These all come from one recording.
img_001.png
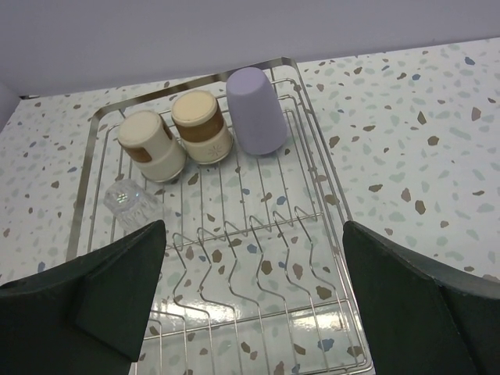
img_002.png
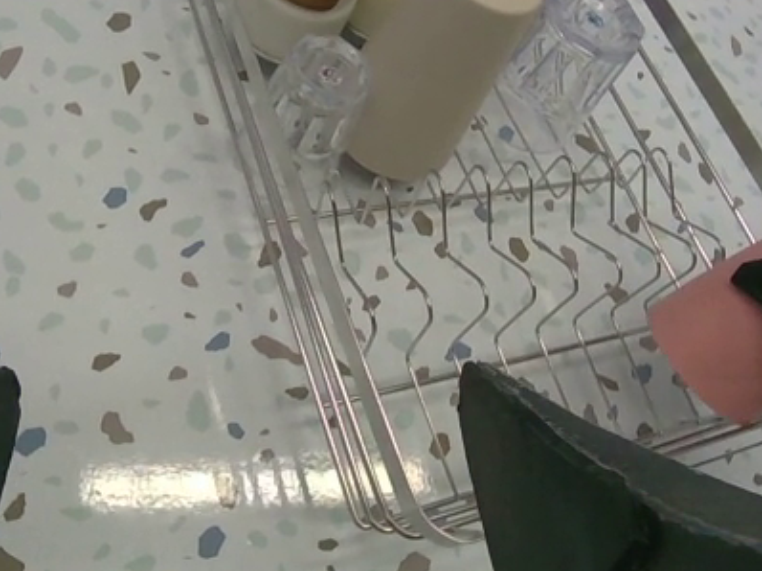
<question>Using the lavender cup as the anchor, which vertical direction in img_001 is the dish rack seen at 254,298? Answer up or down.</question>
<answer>Down.</answer>
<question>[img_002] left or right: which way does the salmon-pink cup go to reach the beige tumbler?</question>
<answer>Left.</answer>
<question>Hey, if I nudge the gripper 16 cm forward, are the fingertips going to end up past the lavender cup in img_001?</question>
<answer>No.</answer>
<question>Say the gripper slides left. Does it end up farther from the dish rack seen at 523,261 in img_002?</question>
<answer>Yes.</answer>
